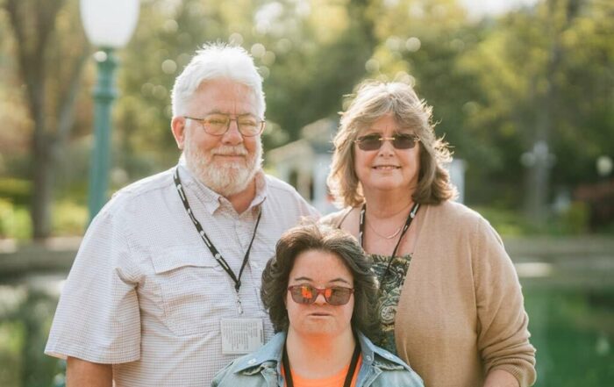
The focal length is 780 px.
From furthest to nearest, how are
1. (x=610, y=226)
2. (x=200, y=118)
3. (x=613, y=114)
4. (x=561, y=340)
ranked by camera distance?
1. (x=613, y=114)
2. (x=610, y=226)
3. (x=561, y=340)
4. (x=200, y=118)

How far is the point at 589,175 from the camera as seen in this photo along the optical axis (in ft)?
115

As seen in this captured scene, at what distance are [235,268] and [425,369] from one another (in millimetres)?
824

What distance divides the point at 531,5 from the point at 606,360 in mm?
25031

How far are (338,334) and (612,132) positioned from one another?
117 feet

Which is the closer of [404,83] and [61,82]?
[404,83]

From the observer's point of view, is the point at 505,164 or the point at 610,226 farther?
the point at 505,164

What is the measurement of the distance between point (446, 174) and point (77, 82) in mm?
18321

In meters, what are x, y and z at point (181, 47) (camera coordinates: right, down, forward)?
(-4.47, -5.17, 27.77)

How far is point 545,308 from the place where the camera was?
13.3 metres

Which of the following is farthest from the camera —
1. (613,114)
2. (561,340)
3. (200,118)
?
(613,114)

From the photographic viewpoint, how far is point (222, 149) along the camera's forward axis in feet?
10.2

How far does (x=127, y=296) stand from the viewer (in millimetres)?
2885

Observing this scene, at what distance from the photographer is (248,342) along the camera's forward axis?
2.95 m

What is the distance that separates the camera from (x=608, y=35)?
31375 mm

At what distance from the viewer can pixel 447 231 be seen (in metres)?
3.04

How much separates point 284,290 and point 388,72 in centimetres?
2478

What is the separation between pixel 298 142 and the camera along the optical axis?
3000 centimetres

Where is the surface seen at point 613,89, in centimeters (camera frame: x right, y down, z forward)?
(1322, -446, 3375)

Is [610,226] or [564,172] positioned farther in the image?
[564,172]

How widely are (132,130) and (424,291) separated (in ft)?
109

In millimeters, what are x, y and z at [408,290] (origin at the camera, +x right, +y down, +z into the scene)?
(384, 369, 2969)

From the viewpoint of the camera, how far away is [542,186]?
3159 centimetres
